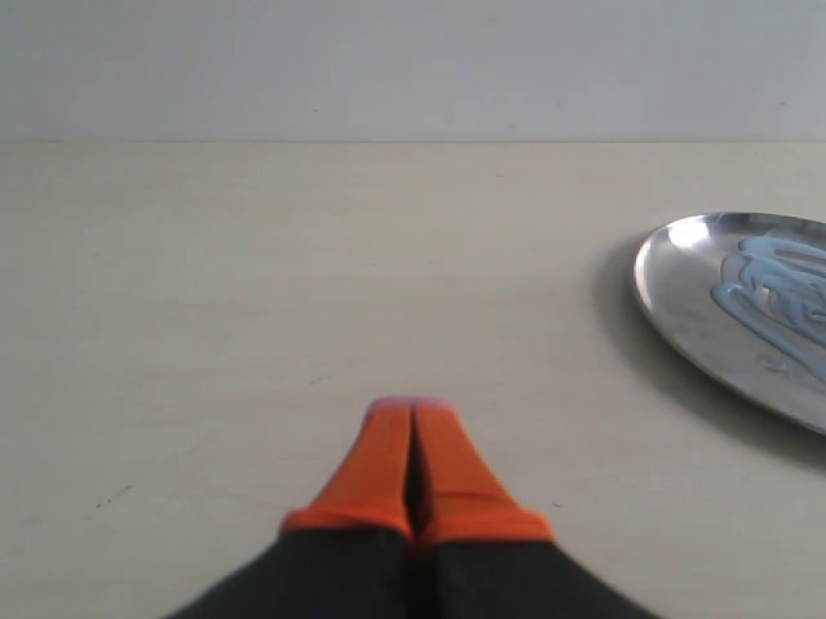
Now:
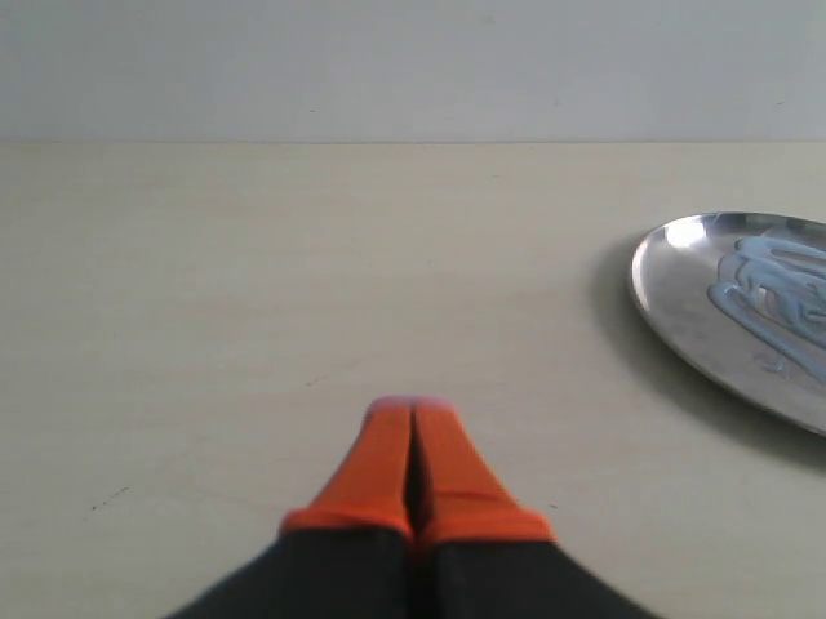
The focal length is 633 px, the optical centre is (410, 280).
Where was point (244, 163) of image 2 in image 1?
[247, 163]
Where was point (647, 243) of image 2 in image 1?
[650, 243]
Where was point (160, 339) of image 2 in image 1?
[162, 339]
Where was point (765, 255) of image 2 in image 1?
[769, 256]
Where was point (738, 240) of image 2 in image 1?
[742, 240]
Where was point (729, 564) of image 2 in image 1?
[732, 563]
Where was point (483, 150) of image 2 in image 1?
[485, 150]
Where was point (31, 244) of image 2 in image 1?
[34, 244]
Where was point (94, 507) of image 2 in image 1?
[96, 505]
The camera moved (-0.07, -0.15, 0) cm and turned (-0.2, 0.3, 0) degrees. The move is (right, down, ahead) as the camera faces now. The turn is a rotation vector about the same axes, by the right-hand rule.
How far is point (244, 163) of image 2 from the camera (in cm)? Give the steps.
Same point in image 1: (247, 163)
Lens distortion: small
Corrected for the turn = (247, 163) rotated by (0.2, -0.3, 0) degrees = (243, 161)
Shift in y = 161 - 163 = -2 px, too small to triangulate
Estimated depth: about 61.2 cm
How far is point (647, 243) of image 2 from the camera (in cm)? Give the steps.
Same point in image 1: (650, 243)
Lens distortion: small
Corrected for the turn = (650, 243) rotated by (0.2, -0.3, 0) degrees = (646, 241)
Shift in y = 241 - 243 = -2 px, too small to triangulate
Estimated depth: about 48.4 cm
